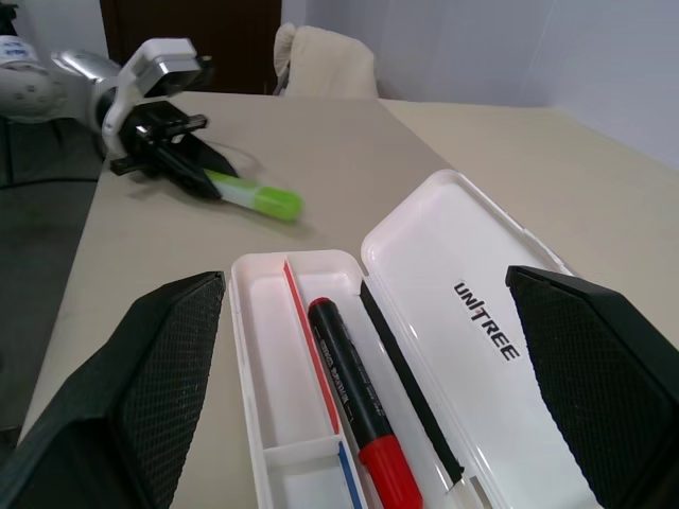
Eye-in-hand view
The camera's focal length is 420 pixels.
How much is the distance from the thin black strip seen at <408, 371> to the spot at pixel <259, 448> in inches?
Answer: 3.7 inches
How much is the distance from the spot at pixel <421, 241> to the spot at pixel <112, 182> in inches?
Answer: 11.0 inches
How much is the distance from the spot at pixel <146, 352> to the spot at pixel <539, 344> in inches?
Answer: 3.0 inches
